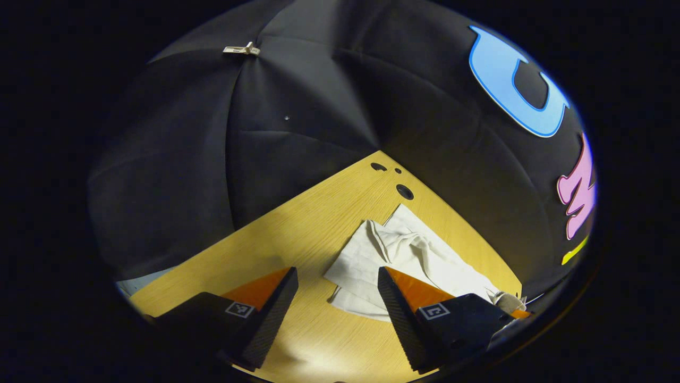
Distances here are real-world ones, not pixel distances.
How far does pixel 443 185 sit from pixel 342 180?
313mm

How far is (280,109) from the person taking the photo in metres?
0.39

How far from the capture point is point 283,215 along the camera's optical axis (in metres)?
0.24

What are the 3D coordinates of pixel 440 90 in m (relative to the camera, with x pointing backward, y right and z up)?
(-0.262, 0.227, 0.266)

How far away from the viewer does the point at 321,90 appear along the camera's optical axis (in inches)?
14.54

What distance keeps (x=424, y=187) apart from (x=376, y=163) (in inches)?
6.62

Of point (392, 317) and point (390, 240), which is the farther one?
point (390, 240)

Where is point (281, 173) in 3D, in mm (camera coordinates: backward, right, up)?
(-546, -197, 81)

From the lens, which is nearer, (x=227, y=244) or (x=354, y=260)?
(x=227, y=244)

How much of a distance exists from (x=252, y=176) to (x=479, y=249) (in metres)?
0.78

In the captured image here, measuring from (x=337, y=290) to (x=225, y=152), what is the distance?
481 mm

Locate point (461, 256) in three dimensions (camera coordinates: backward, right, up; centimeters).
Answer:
(-31.4, 30.0, -17.3)

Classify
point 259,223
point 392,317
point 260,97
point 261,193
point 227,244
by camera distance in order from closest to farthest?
point 392,317 → point 227,244 → point 259,223 → point 260,97 → point 261,193

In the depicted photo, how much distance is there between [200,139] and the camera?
30.5 cm

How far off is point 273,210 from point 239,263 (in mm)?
102

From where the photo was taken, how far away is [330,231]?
9.79 inches

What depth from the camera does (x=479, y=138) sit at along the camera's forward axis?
10.83 inches

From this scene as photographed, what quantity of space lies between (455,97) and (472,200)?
328 mm

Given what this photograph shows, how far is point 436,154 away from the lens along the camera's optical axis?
0.39 metres

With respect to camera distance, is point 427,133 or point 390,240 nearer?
point 390,240

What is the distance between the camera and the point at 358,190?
343 millimetres

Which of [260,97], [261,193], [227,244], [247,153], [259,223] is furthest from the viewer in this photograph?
[261,193]

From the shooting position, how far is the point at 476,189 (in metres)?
0.36
